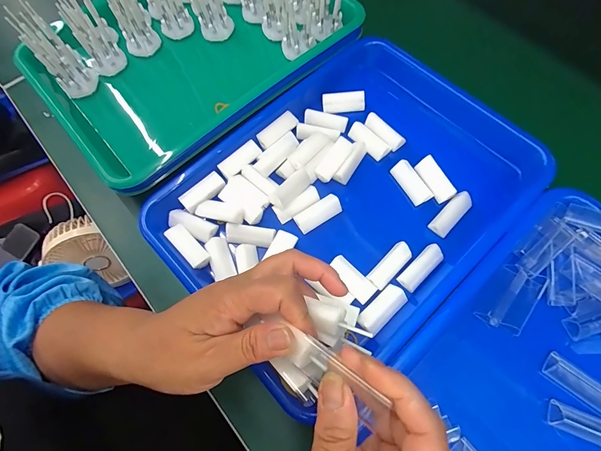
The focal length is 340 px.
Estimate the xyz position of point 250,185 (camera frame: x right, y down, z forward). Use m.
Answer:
(-0.050, -0.040, 0.335)

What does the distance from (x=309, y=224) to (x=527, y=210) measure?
196mm

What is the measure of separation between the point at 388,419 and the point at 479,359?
148mm

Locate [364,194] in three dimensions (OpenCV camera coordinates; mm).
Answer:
(65, -31, 346)

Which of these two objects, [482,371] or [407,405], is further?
[482,371]

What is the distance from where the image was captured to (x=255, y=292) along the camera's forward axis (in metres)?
0.193

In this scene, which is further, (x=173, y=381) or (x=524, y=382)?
(x=524, y=382)

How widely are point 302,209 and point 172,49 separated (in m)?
0.263

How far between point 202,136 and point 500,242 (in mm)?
291

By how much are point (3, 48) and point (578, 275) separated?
691 millimetres

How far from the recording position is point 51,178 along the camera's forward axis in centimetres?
78.4

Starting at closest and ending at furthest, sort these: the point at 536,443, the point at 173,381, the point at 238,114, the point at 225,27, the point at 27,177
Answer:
the point at 173,381, the point at 536,443, the point at 238,114, the point at 225,27, the point at 27,177

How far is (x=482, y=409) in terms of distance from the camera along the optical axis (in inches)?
10.85

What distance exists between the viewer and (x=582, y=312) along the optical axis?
283 millimetres

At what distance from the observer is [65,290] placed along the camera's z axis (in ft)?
0.954

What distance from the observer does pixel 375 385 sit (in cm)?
16.1

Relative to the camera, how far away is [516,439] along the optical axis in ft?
0.868

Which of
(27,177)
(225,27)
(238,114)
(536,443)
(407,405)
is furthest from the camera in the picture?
(27,177)

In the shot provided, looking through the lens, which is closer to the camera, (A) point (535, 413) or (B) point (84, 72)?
(A) point (535, 413)

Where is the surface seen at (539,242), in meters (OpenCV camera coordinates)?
(0.209, 0.015, 0.296)

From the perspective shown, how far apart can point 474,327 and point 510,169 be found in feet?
0.548

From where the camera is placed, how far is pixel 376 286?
12.00 inches

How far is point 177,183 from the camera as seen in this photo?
327mm
